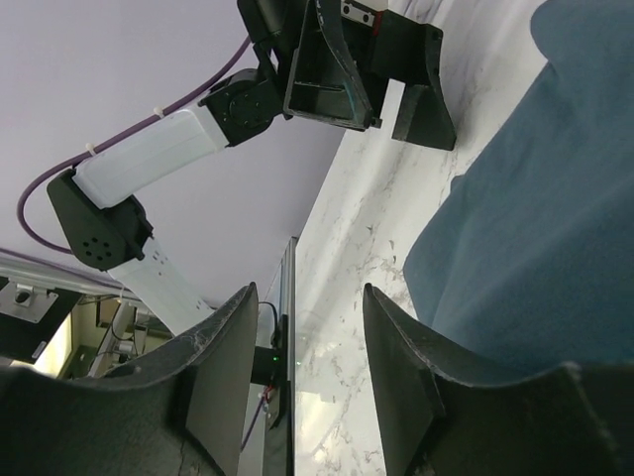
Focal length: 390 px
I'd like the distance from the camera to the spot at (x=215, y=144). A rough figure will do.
The camera is 0.42 meters from the spot at (x=215, y=144).

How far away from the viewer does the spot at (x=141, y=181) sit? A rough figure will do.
It's about 0.44 meters away.

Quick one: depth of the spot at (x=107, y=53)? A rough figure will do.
Looks like 0.63 meters.

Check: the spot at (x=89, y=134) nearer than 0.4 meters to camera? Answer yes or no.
no

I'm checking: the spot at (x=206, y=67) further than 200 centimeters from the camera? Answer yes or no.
no

